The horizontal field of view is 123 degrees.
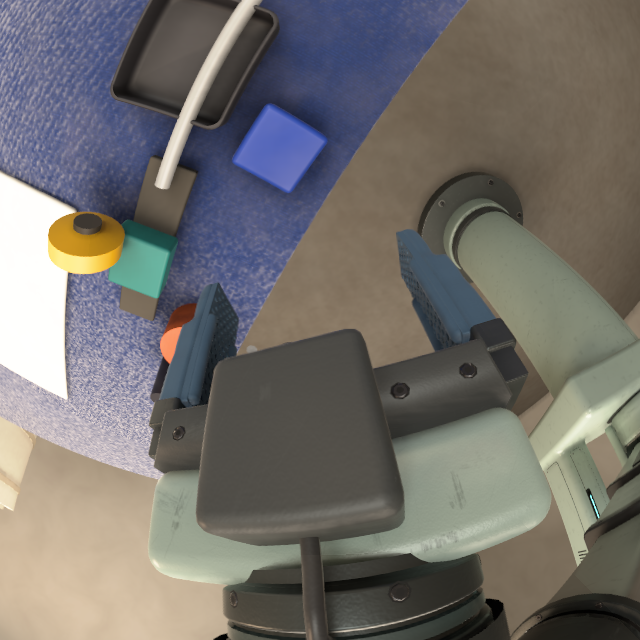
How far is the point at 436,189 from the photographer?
94.1 cm

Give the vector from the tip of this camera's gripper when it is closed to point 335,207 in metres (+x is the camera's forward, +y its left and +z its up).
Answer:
(0.811, -0.057, 0.360)

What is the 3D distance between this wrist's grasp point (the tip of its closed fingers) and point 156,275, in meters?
0.134

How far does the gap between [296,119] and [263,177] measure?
4.7 centimetres

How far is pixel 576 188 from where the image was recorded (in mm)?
915

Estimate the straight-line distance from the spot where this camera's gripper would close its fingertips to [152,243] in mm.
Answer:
130

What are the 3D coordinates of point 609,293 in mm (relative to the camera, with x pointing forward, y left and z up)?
(1382, -2014, 184)

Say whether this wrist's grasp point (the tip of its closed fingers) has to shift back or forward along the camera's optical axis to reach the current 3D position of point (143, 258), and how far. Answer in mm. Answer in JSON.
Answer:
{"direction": "forward", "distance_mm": 41}

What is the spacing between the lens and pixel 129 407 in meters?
0.393

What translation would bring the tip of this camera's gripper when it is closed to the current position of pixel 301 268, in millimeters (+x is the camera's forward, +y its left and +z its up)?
(961, 65, 172)

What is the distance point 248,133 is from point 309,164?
0.155 ft

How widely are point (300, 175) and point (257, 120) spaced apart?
4.9 centimetres

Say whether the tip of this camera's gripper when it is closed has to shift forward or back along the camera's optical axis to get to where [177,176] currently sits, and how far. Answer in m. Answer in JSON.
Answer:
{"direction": "forward", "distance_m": 0.028}

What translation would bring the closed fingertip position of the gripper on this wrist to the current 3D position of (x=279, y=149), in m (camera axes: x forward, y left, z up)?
(0.020, 0.023, 0.091)

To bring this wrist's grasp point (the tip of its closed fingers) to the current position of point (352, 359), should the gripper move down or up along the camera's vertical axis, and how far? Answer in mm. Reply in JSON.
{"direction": "down", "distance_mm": 29}

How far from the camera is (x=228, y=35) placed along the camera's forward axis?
114mm

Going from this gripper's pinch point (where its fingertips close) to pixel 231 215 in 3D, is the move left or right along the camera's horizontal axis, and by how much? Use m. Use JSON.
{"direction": "left", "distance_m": 0.067}

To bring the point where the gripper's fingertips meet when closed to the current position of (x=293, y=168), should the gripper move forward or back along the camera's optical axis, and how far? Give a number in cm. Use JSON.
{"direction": "forward", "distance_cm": 3.0}

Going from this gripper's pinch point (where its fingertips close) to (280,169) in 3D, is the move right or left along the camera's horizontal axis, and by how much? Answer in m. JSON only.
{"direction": "left", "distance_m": 0.023}

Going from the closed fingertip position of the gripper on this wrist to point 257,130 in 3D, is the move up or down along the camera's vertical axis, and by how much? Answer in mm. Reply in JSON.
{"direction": "up", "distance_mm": 101}
